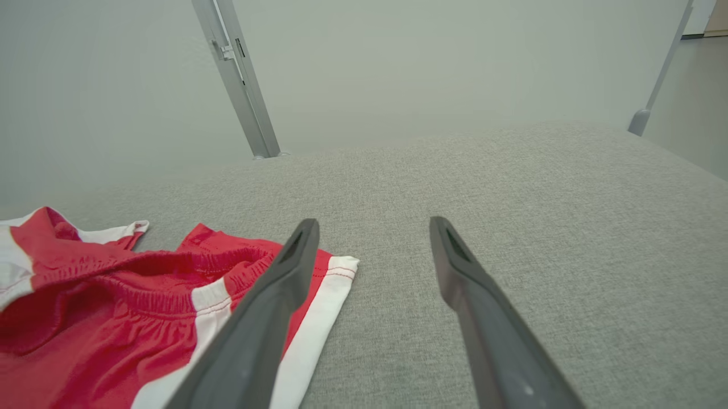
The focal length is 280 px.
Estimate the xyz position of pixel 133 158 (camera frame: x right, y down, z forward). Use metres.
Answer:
(-0.605, -0.120, 0.723)

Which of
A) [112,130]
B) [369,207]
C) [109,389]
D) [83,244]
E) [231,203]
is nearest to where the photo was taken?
[109,389]

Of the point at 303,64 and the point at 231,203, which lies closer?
the point at 231,203

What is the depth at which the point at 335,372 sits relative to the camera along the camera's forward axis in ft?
0.522

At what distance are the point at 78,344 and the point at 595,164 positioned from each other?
18.42 inches

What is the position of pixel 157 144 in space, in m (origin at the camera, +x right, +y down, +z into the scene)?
(-0.526, -0.152, 0.703)

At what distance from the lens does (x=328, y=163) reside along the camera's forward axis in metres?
0.369

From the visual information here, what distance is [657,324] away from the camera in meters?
0.160

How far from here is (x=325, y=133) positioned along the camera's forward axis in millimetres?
704

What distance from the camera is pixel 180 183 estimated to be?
37.1 cm

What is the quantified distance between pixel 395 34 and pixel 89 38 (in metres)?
0.643

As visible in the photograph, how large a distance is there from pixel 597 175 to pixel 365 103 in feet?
1.618

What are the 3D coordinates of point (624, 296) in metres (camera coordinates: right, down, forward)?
(0.169, 0.060, 0.176)

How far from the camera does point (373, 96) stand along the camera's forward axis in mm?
654

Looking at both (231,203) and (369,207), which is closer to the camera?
(369,207)

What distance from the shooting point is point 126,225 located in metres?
0.299

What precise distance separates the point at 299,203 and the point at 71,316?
0.614 ft

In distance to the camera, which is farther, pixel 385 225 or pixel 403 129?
pixel 403 129

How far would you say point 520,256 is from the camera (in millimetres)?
207

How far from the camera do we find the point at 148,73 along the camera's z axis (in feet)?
1.979

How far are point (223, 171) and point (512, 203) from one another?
362 millimetres

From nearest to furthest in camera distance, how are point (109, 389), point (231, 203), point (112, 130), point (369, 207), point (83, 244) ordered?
point (109, 389) < point (83, 244) < point (369, 207) < point (231, 203) < point (112, 130)

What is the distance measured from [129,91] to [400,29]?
2.043 ft
